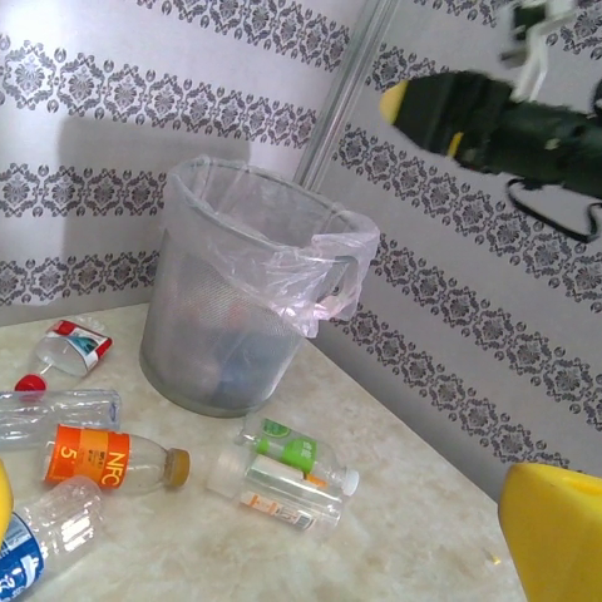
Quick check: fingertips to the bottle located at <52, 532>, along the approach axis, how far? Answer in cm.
22 cm
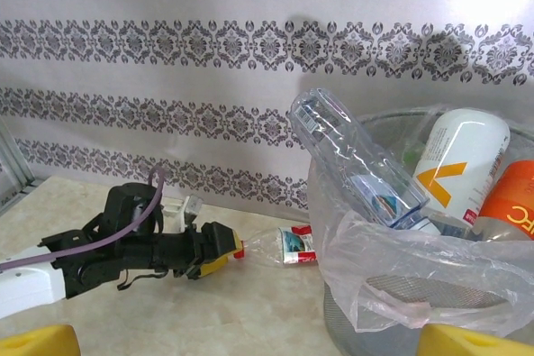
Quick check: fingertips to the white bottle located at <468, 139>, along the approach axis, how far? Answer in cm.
24 cm
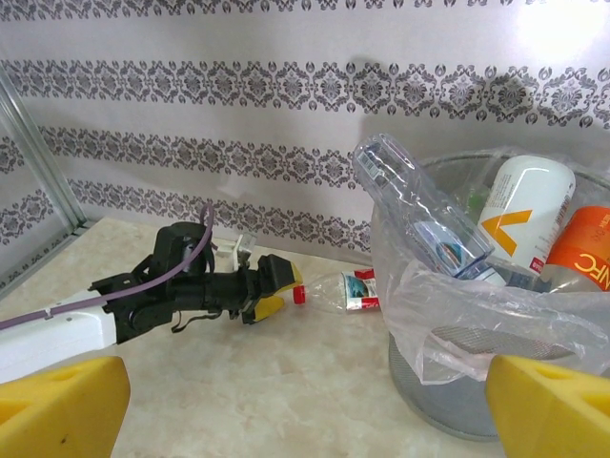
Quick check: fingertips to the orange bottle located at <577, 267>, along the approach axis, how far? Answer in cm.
22 cm
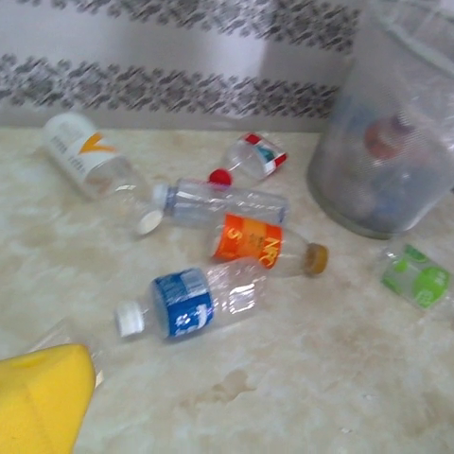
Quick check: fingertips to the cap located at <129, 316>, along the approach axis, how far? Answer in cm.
21 cm
